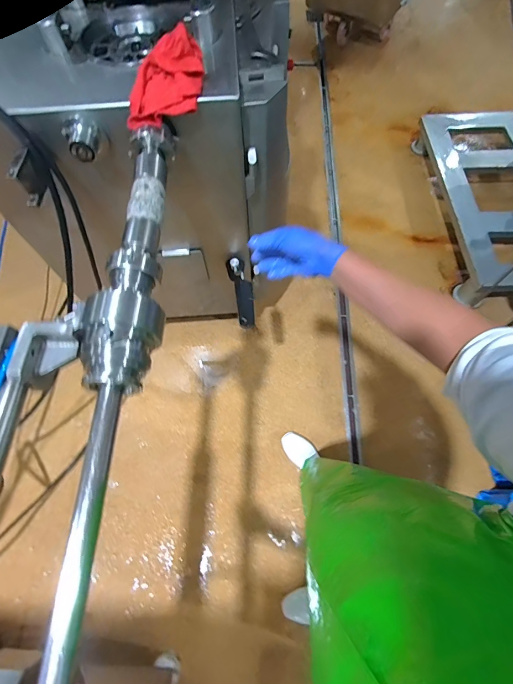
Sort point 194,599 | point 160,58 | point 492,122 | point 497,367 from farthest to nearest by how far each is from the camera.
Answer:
point 492,122 → point 194,599 → point 160,58 → point 497,367

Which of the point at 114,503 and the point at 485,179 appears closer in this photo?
the point at 114,503

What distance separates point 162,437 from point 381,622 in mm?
1361

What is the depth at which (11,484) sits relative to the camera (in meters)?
1.402

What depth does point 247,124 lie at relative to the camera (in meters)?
0.794

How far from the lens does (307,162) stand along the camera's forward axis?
2.149 meters

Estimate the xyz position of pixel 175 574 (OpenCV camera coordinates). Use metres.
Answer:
(-0.304, 0.875, 1.296)

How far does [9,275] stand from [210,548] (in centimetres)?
161.4

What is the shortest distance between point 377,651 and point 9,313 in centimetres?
206.1

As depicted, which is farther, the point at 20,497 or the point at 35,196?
the point at 20,497

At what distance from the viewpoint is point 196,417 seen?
1.538 metres

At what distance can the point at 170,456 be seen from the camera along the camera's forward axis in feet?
4.843

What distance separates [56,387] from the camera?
1.547 meters

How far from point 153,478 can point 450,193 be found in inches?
77.99

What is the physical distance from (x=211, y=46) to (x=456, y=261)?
5.061 feet

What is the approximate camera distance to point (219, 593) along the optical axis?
1.269 m

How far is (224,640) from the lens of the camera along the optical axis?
1205mm

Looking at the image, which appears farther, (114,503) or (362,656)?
(114,503)

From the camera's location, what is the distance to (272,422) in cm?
150.7

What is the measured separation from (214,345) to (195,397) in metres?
0.269

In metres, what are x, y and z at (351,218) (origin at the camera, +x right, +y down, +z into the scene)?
(0.531, -0.687, 1.922)

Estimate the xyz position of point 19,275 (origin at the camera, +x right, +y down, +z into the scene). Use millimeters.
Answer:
(-1226, -341, 1783)

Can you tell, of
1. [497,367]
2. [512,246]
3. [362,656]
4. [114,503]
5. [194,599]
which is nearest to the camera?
[362,656]
